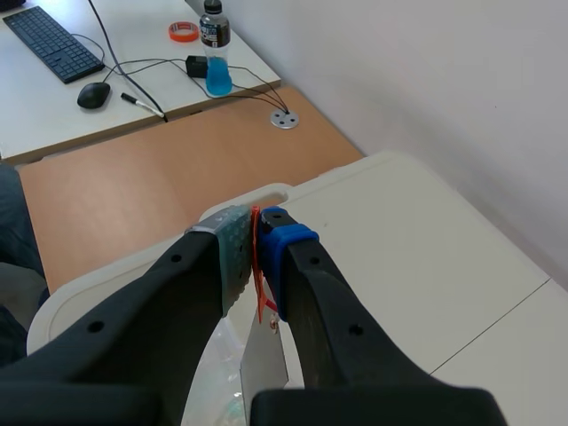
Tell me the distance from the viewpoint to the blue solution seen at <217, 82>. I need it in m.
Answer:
~0.896 meters.
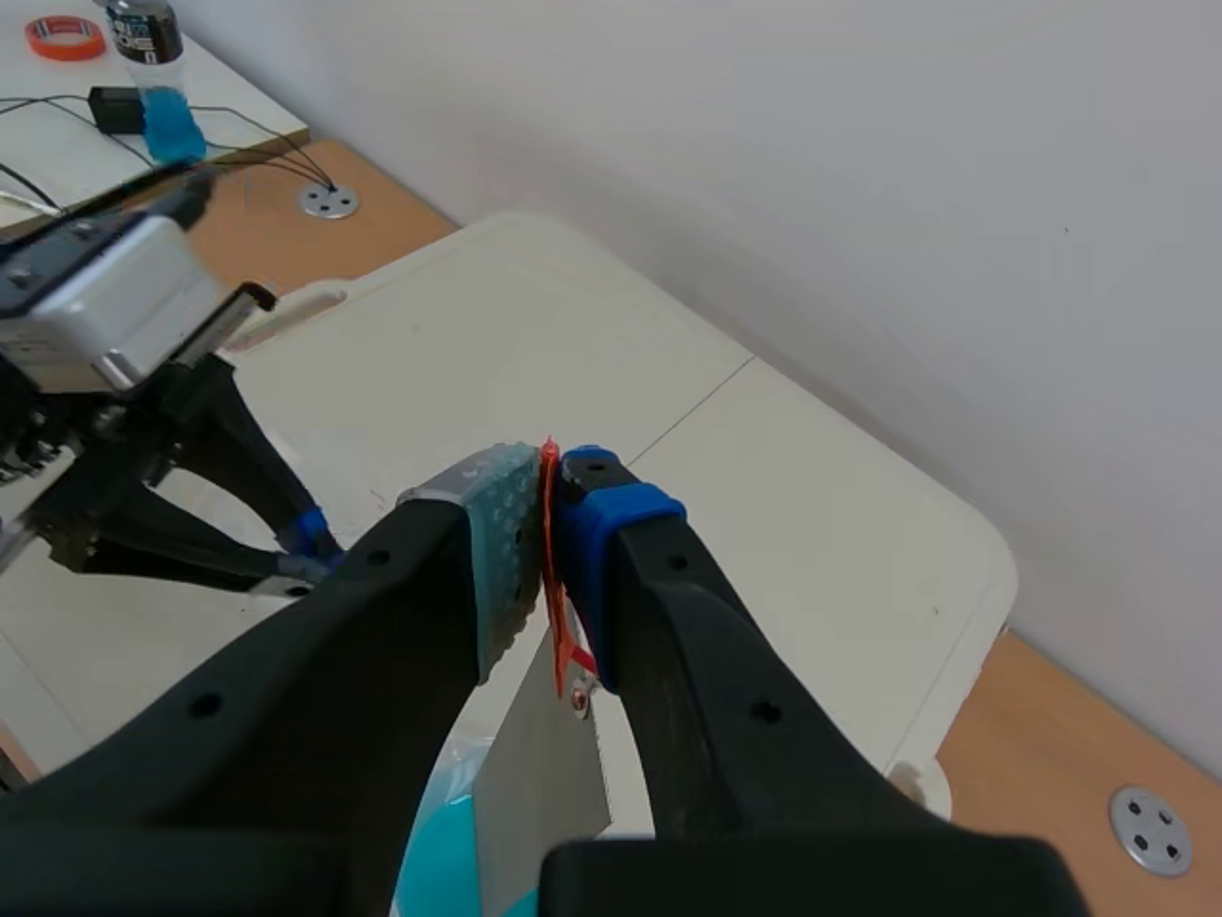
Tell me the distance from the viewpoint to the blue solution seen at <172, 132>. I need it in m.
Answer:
~0.933 meters.
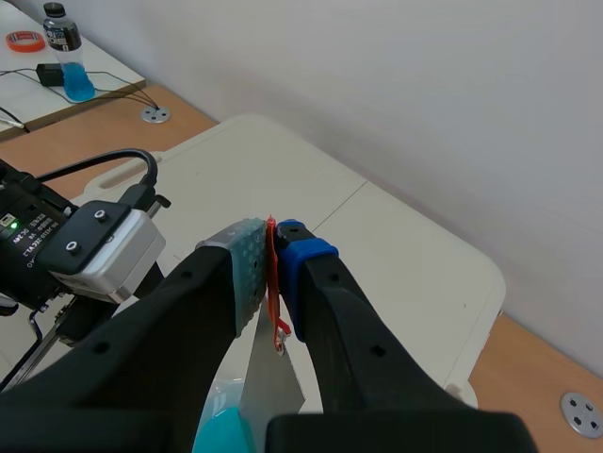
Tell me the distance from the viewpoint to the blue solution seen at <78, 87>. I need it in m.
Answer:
~0.941 meters.
